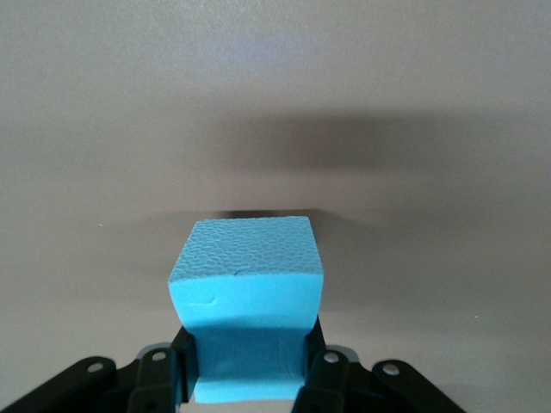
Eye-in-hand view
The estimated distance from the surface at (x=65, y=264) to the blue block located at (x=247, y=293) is 168 mm.
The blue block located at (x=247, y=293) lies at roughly 129 mm from the camera.
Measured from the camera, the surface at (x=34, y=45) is 175 mm away.
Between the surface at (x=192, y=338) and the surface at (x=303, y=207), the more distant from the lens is the surface at (x=303, y=207).
